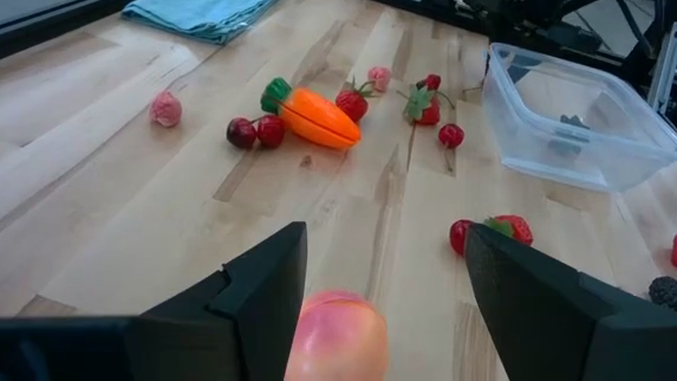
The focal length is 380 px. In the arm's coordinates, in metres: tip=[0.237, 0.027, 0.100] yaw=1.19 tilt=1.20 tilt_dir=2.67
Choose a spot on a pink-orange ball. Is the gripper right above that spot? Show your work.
Pink-orange ball: pixel (334, 334)
Where the gripper would land: (327, 374)
Gap right in the image ~ 0.002 m
Gap up in the image ~ 0.017 m
Image right, in the arm's axes = (cos(yaw), sin(yaw)) = (cos(1.19), sin(1.19)) = (0.372, 0.928)
Image up, in the arm's axes = (-sin(yaw), cos(yaw)) = (-0.928, 0.372)
Move = gap right * image right + gap up * image up = 0.002 * (0.372, 0.928) + 0.017 * (-0.928, 0.372) = (-0.015, 0.008) m
Goal = tip + move = (0.237, 0.027) + (-0.015, 0.008) = (0.222, 0.035) m
Distance to move = sqrt((-0.015)**2 + 0.008**2) = 0.017 m
Lined up (within 0.02 m)? 0.017 < 0.02, so yes
